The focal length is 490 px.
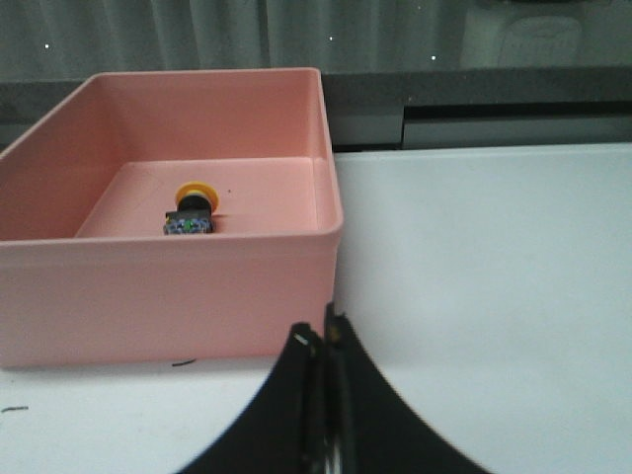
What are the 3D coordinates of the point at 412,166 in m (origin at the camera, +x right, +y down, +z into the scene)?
(0.114, -0.068, 0.556)

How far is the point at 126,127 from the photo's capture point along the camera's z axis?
1.788 ft

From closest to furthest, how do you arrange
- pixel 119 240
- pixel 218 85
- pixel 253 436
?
pixel 253 436
pixel 119 240
pixel 218 85

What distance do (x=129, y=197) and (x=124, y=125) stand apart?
0.095 metres

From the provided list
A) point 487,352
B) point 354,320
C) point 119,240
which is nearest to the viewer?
point 119,240

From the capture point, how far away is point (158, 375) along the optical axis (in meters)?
0.313

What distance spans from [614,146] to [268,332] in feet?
1.670

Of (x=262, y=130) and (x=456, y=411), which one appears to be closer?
(x=456, y=411)

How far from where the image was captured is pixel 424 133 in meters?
0.595

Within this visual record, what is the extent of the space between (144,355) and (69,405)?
5.0 centimetres

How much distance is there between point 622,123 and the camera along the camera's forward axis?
59.1cm

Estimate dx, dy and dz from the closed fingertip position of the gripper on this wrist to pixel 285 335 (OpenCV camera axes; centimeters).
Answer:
(-2.0, 3.7, 19.0)

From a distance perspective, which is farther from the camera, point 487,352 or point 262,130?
point 262,130

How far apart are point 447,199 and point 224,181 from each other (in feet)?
0.775

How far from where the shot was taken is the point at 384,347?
0.331m

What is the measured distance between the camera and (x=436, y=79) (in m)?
0.547

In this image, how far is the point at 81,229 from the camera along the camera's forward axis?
45.4 centimetres

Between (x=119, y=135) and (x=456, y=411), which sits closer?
(x=456, y=411)

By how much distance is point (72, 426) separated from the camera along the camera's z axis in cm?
28.5

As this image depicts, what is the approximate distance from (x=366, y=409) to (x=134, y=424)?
25.3cm

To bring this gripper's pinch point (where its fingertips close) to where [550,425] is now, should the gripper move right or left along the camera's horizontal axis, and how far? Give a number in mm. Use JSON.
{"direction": "right", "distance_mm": 133}

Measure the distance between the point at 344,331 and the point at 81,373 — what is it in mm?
273

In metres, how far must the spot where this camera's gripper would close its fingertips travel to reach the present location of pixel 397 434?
0.048

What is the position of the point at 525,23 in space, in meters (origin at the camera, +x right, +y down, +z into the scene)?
(0.320, -0.304, 0.738)

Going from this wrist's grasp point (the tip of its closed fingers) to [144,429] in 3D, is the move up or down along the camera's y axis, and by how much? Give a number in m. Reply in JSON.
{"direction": "down", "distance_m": 0.085}

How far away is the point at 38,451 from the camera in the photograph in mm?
272

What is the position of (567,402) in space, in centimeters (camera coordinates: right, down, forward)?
(15.2, 10.5, 29.2)
